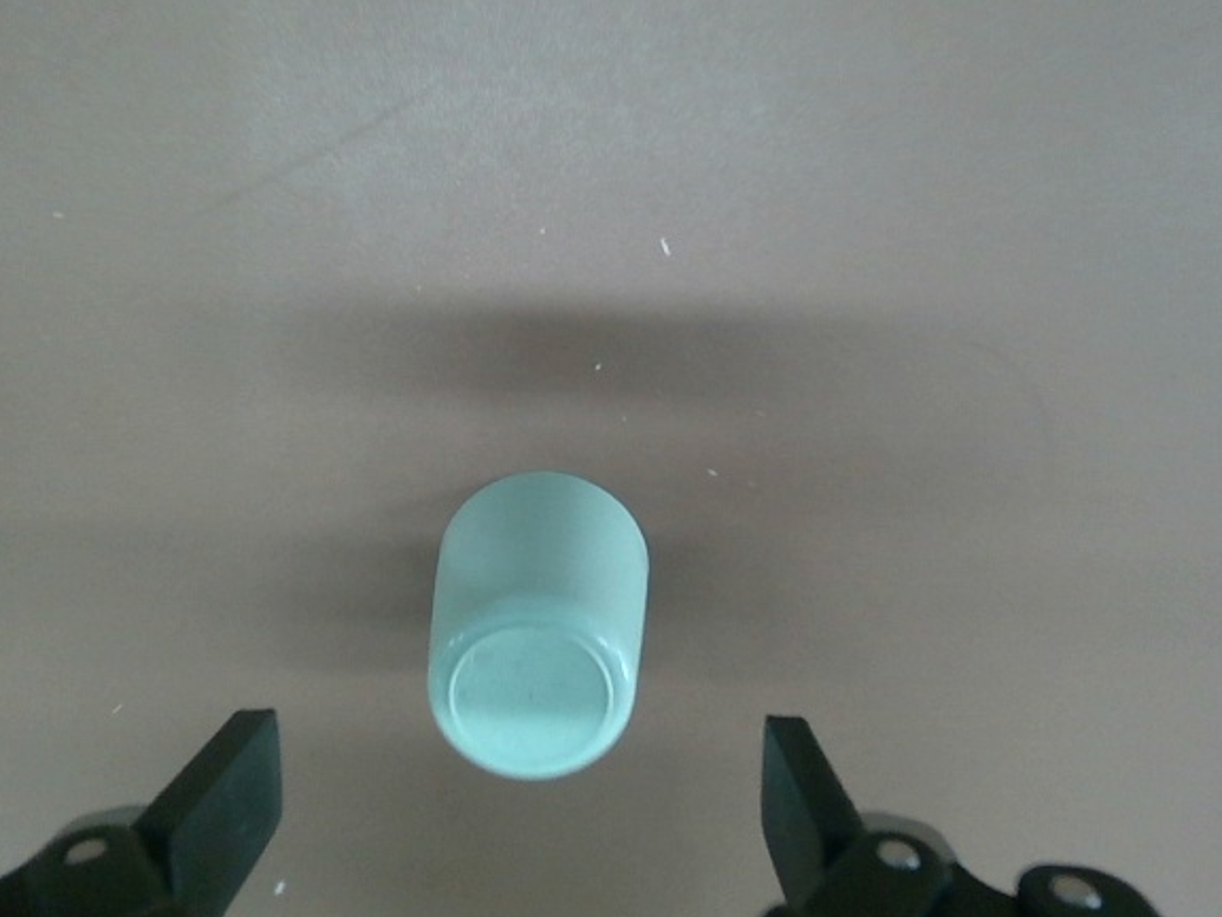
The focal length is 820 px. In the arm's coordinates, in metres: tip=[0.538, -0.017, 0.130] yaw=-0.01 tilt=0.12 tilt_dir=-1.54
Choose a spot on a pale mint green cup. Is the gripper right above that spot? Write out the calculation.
Pale mint green cup: at (544, 561)
Where the gripper would land: (539, 621)
Gap right in the image ~ 0.000 m
Gap up in the image ~ 0.006 m
Image right, in the arm's axes = (cos(yaw), sin(yaw)) = (cos(-0.01), sin(-0.01)) = (1.000, -0.010)
Image up, in the arm's axes = (-sin(yaw), cos(yaw)) = (0.010, 1.000)
Move = gap right * image right + gap up * image up = 0.000 * (1.000, -0.010) + 0.006 * (0.010, 1.000) = (0.000, 0.006) m
Target = tip + move = (0.538, -0.017) + (0.000, 0.006) = (0.538, -0.011) m
Length of the move = sqrt(0.000**2 + 0.006**2) = 0.006 m
Lined up (within 0.02 m)? 0.006 < 0.02, so yes
